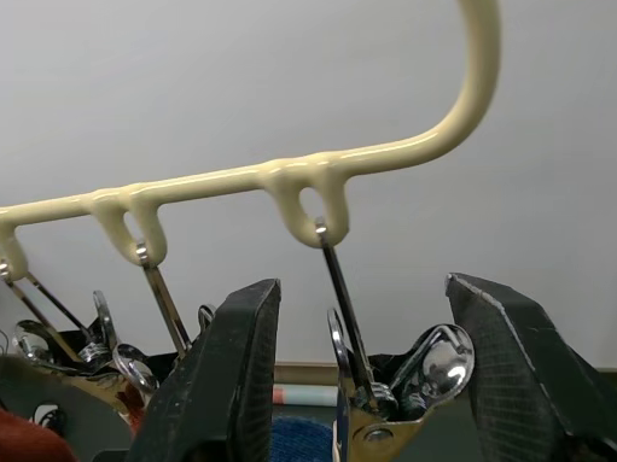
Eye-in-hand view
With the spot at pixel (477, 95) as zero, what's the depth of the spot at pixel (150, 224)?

about 5.3 centimeters

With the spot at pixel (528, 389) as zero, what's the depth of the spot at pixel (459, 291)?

about 3.1 centimeters

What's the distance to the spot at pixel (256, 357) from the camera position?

about 7.5 centimeters

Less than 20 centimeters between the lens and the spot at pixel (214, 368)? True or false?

true

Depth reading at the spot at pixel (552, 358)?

about 6.6 centimeters

